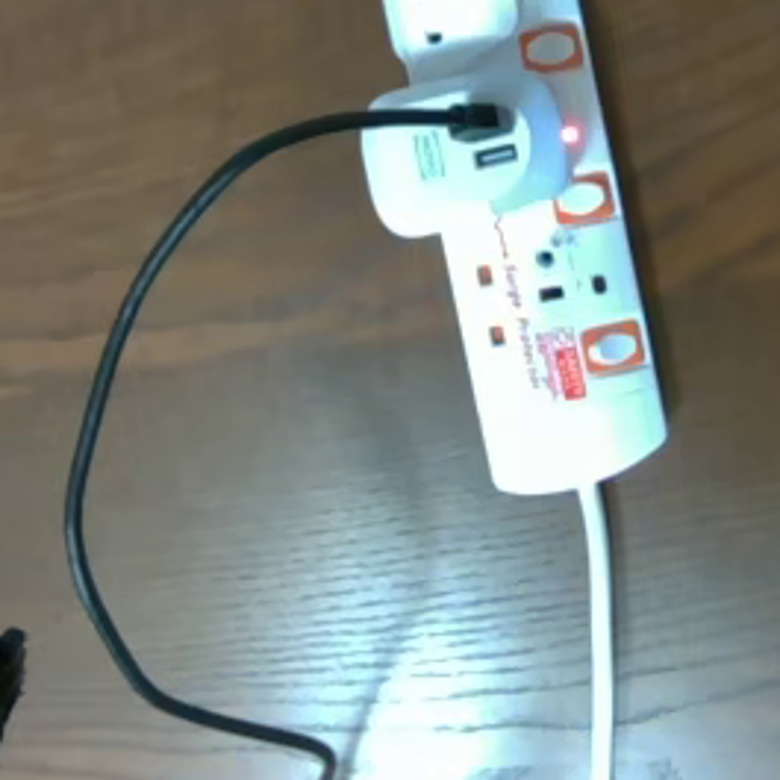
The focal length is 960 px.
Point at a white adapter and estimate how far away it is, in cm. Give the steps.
Position in the image: (513, 186)
Opposite edges: (398, 234), (620, 186)
Size in pixels = sqrt((620 - 398)^2 + (234 - 186)^2) = 227 px
Actual size: about 8.3 cm
Distance = focal length * actual size / size in pixels = 960 * 8.3 / 227 = 35.1 cm
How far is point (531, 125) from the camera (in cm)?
31.6
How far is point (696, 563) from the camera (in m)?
0.371
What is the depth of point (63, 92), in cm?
41.7
